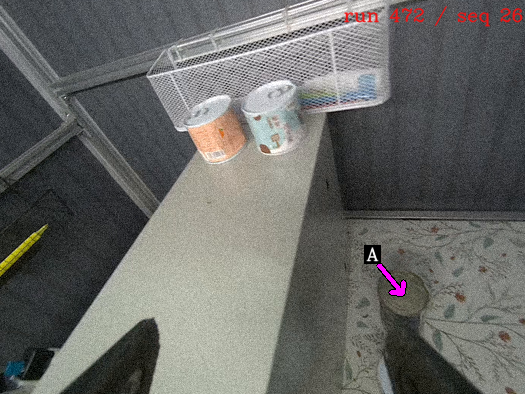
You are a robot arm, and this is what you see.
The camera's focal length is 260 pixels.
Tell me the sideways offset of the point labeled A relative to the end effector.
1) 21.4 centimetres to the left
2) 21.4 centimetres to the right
2
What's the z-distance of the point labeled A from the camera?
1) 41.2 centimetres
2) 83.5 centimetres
1
